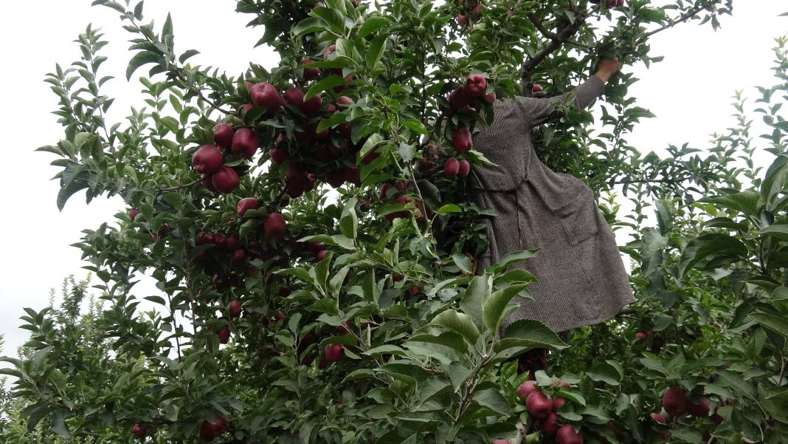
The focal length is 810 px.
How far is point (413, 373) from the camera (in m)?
2.101
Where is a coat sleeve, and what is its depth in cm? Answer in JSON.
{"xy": [551, 103], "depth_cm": 346.3}
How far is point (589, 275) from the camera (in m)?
3.357
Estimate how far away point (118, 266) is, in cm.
319.9
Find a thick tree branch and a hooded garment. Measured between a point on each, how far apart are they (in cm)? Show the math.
Thick tree branch: pixel (552, 45), depth ≈ 369.9 cm
Hooded garment: pixel (547, 220), depth ≈ 343.9 cm
Gap across the image ≈ 79.8 cm
Depth gap = 369.9 − 343.9 = 26.0 cm
Distance = √(gap across the image² + depth gap²) = √(79.8² + 26.0²) = 83.9 cm
